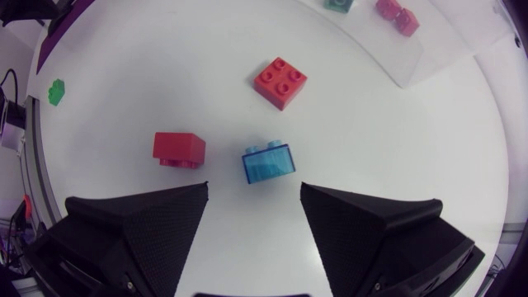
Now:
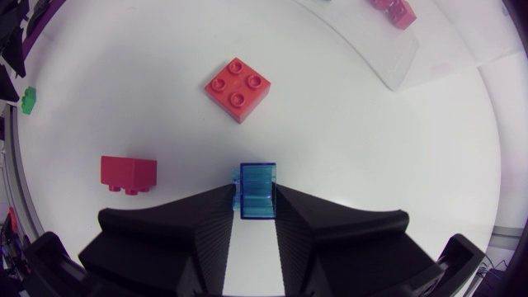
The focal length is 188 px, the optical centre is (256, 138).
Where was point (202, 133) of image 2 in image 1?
[249, 118]
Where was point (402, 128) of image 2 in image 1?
[411, 119]
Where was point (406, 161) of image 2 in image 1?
[417, 147]
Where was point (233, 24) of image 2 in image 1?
[269, 31]
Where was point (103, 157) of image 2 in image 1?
[157, 134]
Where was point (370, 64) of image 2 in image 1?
[382, 66]
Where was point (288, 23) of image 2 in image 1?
[314, 32]
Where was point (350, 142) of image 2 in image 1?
[370, 128]
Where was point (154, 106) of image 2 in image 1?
[203, 95]
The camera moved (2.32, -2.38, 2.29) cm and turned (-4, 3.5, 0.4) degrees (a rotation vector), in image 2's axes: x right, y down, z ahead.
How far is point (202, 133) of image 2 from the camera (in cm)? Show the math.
Same point in image 1: (249, 118)
Lens distortion: small
Corrected for the turn = (249, 118) rotated by (4, -3.5, -0.4) degrees = (237, 105)
Disparity in x = 237 − 202 = 35 px
Pixels from centre = 237 − 256 = -19 px
Depth = (focal length × move right − pixels from centre × move ahead) / disparity = (188 × 2.32 − (-19) × 2.29) / 35 = (436.16 − (-43.51)) / 35 = 479.67 / 35 = 13.7 cm
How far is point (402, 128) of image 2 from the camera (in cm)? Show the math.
Same point in image 1: (411, 119)
Lens distortion: too large to triangulate
Depth ≈ 14.1 cm
